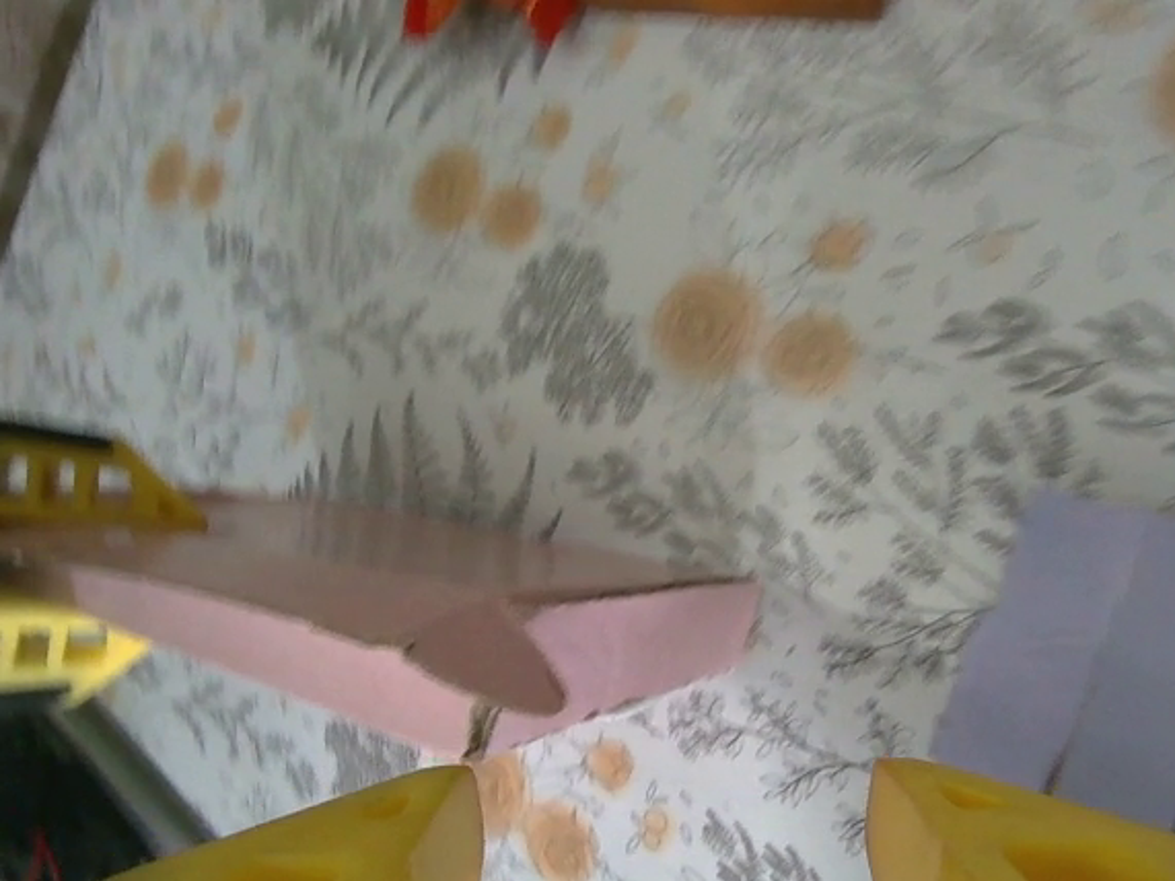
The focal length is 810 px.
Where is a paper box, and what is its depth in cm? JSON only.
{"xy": [459, 639], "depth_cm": 14.2}
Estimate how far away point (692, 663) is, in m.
0.232
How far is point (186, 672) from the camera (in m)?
0.402
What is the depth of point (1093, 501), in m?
0.219
